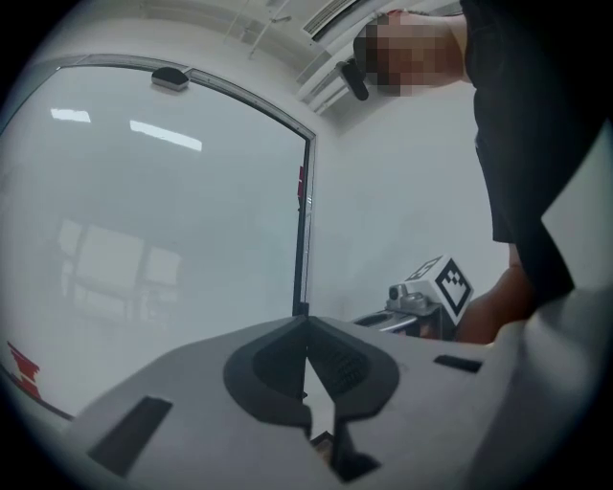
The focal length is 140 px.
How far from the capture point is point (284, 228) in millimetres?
356

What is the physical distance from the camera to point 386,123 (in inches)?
34.51

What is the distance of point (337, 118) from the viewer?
4.394 ft

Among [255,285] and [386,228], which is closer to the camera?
[255,285]

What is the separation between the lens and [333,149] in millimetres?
1128

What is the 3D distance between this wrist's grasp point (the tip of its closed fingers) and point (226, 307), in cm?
21.8

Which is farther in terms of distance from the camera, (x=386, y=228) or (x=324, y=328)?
(x=386, y=228)

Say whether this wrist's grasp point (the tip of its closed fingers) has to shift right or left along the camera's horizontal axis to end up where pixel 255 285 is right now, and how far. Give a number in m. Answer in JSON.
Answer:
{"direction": "left", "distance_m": 0.114}

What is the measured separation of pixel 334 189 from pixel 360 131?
681 mm

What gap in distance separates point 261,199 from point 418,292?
35.4 cm

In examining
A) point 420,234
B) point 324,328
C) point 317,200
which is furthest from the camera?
point 317,200

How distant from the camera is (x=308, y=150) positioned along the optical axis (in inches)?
18.67

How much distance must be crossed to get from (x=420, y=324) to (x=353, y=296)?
70.3cm

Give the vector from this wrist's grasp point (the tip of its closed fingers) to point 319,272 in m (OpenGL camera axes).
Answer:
(0.065, -0.096, -0.671)

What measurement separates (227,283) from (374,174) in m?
1.042

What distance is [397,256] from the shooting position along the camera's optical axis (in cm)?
67.6

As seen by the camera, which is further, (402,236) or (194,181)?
(402,236)

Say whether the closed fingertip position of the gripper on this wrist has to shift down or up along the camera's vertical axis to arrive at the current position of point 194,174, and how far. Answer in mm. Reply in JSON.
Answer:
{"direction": "up", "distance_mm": 200}

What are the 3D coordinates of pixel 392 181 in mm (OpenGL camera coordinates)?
(535, 398, -777)

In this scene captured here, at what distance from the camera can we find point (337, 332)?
78 millimetres

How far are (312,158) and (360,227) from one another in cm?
58.7

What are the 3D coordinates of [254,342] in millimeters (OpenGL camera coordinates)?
(-26, -50, -63)

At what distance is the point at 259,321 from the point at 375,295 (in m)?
0.642

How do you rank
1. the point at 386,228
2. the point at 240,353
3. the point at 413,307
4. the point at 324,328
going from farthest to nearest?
the point at 386,228, the point at 413,307, the point at 324,328, the point at 240,353

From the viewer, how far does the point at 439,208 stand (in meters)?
0.563

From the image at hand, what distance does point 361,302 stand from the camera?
74.4 cm

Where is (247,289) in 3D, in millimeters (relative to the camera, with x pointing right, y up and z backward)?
(-119, -90, -275)
